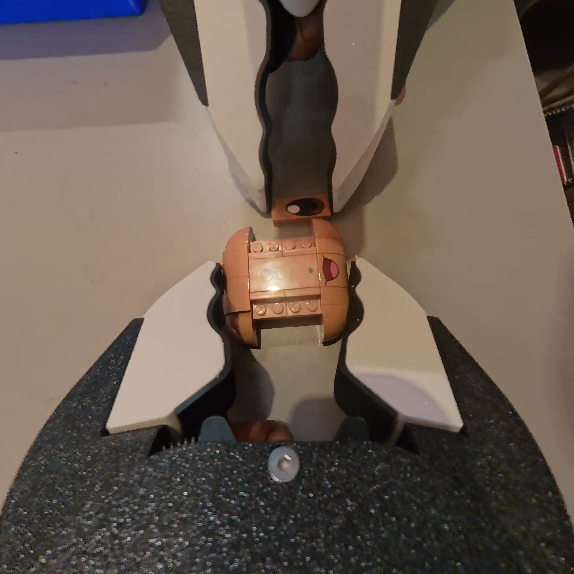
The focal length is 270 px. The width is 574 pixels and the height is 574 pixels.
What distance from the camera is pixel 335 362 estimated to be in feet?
0.447

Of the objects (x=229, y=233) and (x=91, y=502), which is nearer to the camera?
(x=91, y=502)

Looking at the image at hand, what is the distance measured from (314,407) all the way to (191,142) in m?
0.169

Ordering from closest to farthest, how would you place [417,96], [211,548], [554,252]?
[211,548] → [554,252] → [417,96]

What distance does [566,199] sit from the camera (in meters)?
0.150

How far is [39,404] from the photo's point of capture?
13.6 centimetres

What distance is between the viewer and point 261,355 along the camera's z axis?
0.138 m

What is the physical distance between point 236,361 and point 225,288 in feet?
0.127

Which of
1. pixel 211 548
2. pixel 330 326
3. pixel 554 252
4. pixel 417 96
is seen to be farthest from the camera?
pixel 417 96

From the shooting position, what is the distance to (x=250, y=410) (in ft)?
0.436

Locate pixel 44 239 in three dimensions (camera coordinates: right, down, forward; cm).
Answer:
(-14.1, -2.8, 15.5)

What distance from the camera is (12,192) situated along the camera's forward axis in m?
0.163

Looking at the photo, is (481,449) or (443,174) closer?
(481,449)

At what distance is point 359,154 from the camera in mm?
119

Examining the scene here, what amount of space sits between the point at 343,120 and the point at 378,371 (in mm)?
100

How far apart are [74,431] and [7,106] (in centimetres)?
23.7

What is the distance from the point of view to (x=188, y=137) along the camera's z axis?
0.547 feet

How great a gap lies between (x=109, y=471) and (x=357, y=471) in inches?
1.87

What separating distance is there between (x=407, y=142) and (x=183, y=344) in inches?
6.61

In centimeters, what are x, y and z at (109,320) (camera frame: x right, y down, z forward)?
(-9.6, 1.8, 14.5)

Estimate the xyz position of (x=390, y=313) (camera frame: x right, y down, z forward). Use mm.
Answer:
(35, 9, 91)

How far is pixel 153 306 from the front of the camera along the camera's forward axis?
9.4 centimetres

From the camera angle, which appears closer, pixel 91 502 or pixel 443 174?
pixel 91 502
